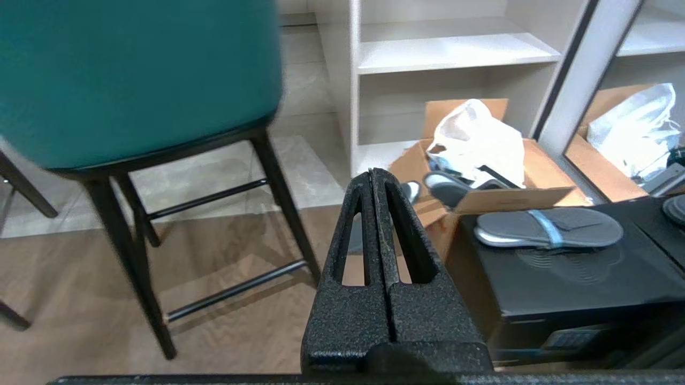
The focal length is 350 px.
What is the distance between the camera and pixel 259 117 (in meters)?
0.53

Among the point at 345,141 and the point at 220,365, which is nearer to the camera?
the point at 220,365

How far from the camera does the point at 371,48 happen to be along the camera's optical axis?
957 millimetres

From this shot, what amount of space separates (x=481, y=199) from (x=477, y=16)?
0.72 meters

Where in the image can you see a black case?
[578,273]

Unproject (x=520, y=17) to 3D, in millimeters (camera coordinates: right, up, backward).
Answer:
(539, 536, -1046)

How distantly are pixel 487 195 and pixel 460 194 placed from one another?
7.1 centimetres

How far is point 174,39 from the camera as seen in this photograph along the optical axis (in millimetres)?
381

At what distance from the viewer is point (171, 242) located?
3.487 ft

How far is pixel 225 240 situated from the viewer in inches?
41.83

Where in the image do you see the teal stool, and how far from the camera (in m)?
[138, 75], 0.392 m

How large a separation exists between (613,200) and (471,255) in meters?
0.42

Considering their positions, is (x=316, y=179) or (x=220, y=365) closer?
(x=220, y=365)

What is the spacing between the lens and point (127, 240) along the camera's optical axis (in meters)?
0.61

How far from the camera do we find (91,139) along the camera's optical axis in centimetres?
42.7

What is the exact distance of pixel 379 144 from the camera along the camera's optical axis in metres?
1.19

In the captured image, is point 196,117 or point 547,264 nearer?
point 196,117

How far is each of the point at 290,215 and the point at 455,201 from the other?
377mm

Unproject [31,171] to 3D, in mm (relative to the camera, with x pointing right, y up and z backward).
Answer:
(-1193, 83, -1325)
